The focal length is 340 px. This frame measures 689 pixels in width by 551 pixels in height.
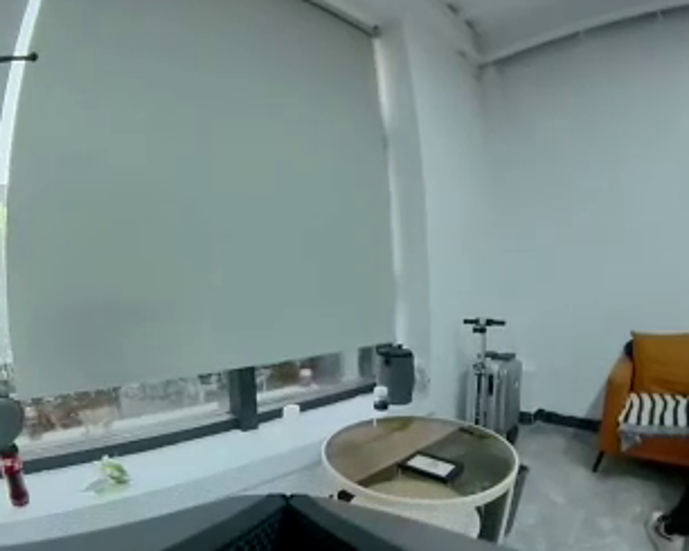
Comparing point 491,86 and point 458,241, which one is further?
point 491,86

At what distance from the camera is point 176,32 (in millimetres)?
1145

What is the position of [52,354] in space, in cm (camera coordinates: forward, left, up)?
(78.5, 88.1, -21.4)

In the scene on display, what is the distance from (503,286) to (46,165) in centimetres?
266.6

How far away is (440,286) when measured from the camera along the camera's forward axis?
1.832 m

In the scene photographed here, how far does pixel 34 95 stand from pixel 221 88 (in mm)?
699

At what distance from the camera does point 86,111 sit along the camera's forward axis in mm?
913

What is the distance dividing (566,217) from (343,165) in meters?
1.586

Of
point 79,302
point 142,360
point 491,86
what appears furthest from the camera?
point 491,86

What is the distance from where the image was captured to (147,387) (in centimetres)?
111.7

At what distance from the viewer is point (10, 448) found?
22.04 inches

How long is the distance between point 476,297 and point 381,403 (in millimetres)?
981

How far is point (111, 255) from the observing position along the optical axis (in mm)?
947

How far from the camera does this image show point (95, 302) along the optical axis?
897 millimetres

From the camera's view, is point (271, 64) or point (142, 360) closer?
point (142, 360)

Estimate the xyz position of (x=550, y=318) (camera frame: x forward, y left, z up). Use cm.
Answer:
(223.7, -144.3, -25.9)

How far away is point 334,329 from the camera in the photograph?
61.84 inches

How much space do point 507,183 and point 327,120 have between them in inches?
59.56

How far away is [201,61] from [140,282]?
92.4 cm

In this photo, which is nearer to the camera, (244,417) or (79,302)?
(79,302)

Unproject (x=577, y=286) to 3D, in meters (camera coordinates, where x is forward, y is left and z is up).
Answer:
(2.122, -1.565, -0.033)

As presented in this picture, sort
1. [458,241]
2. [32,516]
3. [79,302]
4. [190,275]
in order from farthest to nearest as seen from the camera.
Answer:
[458,241], [190,275], [79,302], [32,516]

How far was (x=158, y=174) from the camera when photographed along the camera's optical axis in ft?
3.534
